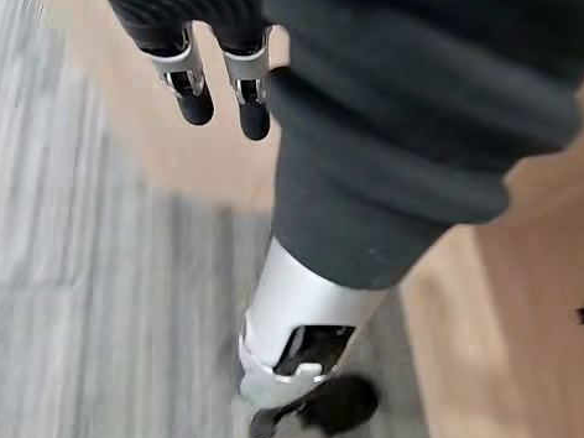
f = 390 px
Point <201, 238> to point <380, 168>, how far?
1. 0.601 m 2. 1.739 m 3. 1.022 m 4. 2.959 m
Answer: 1. 0.601 m
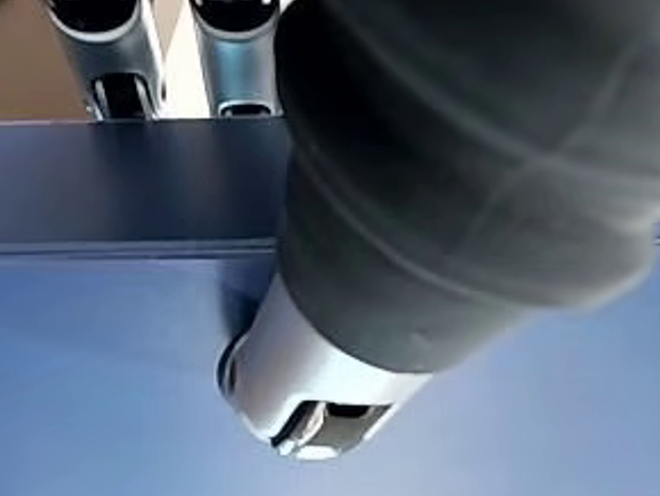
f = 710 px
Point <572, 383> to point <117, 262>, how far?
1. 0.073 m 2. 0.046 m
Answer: 1. 0.073 m
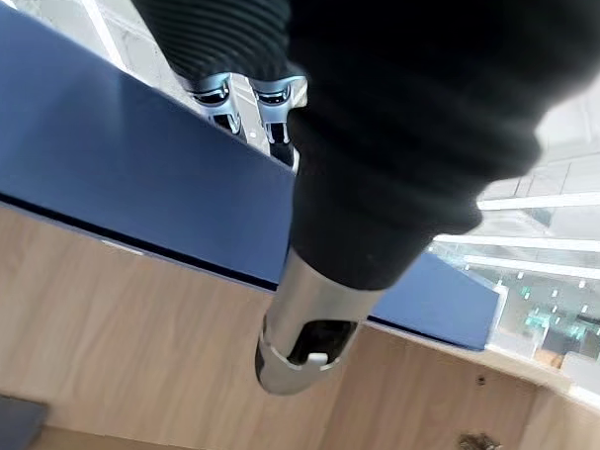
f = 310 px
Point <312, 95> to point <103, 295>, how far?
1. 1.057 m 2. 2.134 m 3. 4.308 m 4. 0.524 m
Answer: 4. 0.524 m
